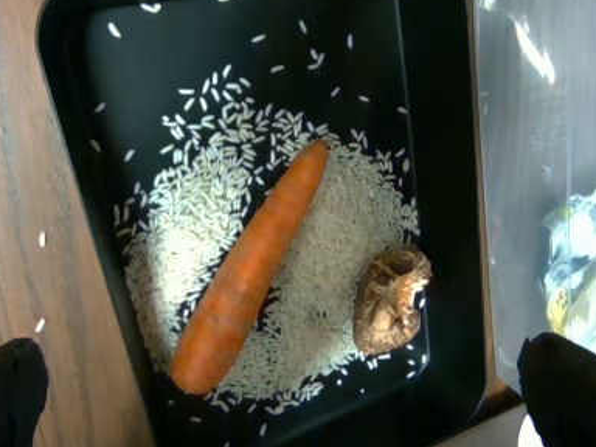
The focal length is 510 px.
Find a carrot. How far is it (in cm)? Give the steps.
Position in the image: (221, 325)
Opposite edges: (186, 392), (310, 144)
Span in the image = √((310 - 186)² + (392 - 144)²) = 277 px
Real span ≈ 13.1 cm
Depth = focal length · real span / span in the image = 510 · 13.1 / 277 = 24.1 cm
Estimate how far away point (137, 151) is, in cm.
22.5
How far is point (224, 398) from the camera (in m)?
0.269
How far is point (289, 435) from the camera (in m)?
0.292
